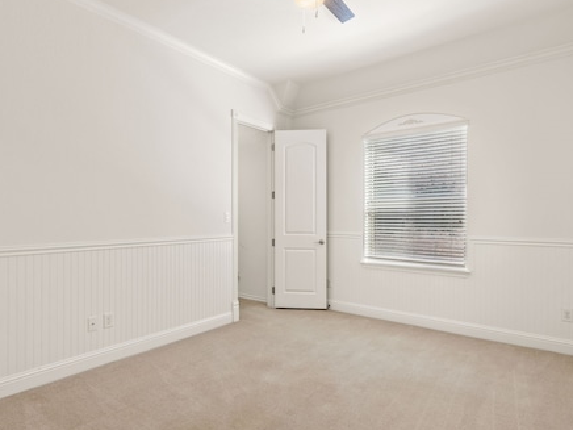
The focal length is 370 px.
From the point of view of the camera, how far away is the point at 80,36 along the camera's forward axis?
2.86 meters

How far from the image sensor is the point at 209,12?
308 cm

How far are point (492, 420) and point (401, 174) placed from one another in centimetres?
265

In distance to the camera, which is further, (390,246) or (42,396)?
(390,246)

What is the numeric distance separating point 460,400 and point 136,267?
270cm

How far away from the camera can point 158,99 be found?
340cm

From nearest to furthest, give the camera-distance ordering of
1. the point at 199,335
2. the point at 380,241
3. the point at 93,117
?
1. the point at 93,117
2. the point at 199,335
3. the point at 380,241

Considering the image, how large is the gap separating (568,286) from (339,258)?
2.30 metres

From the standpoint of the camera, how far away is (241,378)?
8.83 feet

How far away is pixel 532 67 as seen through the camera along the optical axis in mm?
3330

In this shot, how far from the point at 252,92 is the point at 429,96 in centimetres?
202

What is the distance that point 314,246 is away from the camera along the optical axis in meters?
4.68

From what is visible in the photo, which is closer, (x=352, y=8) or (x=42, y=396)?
(x=42, y=396)

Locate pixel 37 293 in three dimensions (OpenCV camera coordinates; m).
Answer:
(-1.76, 0.56, 2.59)

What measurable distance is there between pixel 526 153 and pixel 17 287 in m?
4.24

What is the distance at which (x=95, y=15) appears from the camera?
9.66 ft

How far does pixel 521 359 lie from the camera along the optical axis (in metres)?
3.04

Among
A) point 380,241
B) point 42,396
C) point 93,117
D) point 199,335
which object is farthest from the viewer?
point 380,241

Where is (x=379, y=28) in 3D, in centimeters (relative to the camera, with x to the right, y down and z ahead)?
(84, -169, 337)

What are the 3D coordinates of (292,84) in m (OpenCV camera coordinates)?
(0.08, -1.66, 4.72)

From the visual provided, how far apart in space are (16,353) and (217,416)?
1.47 metres

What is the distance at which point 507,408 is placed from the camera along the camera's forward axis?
2.26 metres

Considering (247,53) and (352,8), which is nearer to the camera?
(352,8)
